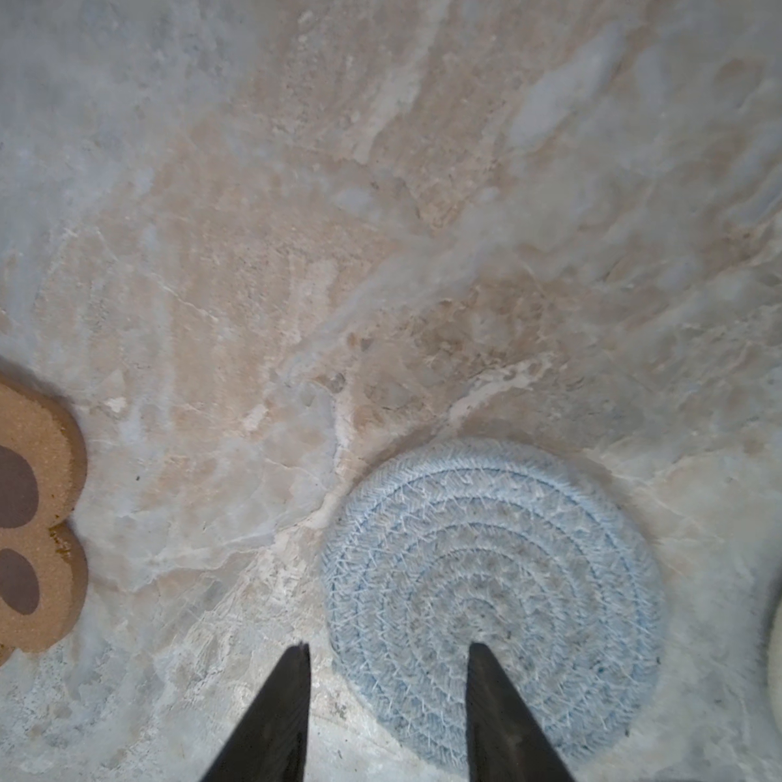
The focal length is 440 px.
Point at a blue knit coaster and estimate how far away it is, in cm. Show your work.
Pixel: (492, 575)
Endpoints: (325, 612), (663, 596)
Size in the image = √((663 - 325)² + (612 - 596)²) = 338 px
Actual size ≈ 11.0 cm
Distance from the camera = focal length × actual size / size in the image = 440 × 11.0 / 338 = 14.3 cm
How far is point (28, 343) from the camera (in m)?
0.177
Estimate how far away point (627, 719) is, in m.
0.141
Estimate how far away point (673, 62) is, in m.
0.127
